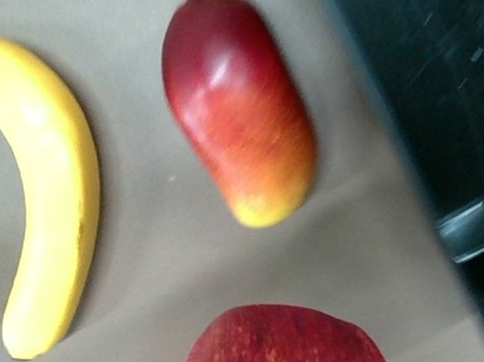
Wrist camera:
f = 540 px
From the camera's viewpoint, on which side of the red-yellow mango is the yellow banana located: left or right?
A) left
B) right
A)
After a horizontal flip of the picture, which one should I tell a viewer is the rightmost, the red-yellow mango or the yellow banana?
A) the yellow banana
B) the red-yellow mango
A)
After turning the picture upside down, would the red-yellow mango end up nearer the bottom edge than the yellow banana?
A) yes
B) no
A)
